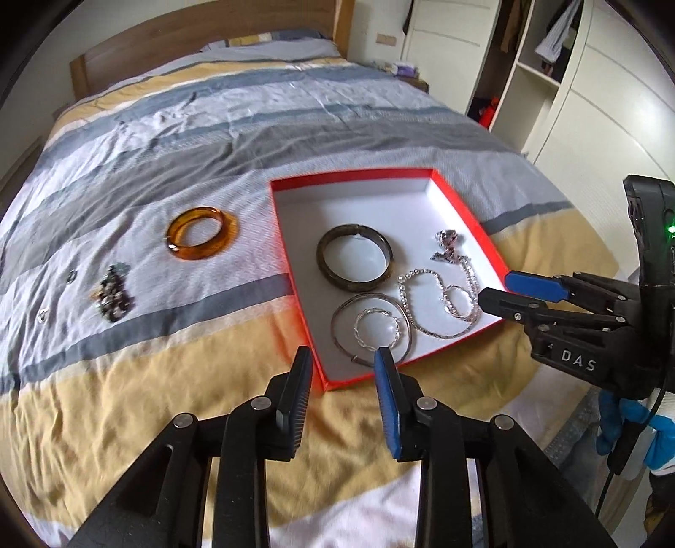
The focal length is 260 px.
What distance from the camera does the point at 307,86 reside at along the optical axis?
613 millimetres

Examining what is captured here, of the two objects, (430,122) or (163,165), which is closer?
(163,165)

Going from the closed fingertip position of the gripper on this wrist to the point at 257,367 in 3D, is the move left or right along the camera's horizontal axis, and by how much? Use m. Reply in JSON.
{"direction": "left", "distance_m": 0.064}

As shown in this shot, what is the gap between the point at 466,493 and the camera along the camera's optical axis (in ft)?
0.133

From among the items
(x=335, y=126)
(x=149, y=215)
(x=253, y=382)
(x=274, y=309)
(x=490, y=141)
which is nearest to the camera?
(x=253, y=382)

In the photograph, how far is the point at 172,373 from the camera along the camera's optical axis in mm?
166

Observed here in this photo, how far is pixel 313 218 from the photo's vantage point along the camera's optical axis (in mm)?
273

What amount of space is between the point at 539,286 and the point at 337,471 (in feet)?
0.684

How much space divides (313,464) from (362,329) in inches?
4.60

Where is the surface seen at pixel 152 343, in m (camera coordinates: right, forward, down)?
(-0.166, 0.178, 0.049)

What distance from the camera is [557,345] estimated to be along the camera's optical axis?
0.094 metres

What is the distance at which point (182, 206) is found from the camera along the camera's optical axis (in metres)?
0.271

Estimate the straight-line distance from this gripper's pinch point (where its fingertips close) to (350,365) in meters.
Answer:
0.074

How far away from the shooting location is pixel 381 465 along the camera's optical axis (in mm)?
158

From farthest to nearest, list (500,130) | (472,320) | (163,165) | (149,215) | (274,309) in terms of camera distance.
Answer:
(500,130), (163,165), (149,215), (472,320), (274,309)

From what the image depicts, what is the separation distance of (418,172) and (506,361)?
24.2 cm

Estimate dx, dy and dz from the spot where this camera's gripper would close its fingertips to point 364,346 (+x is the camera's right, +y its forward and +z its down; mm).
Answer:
(17, 79, 14)

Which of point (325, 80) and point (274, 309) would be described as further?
point (325, 80)

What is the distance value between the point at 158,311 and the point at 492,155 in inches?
25.57

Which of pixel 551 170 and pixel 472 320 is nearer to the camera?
pixel 472 320

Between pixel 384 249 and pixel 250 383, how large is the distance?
0.578 feet

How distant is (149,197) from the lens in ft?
0.900

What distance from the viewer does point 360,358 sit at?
20.1 cm

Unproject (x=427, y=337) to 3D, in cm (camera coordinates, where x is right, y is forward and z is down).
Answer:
(7.5, 22.2, 4.5)

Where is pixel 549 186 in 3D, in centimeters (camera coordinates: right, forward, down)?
(48.8, 43.9, -24.0)

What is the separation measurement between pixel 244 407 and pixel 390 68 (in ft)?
6.921

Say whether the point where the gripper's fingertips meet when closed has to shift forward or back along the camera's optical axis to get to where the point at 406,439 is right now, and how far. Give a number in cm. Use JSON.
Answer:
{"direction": "back", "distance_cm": 6.6}
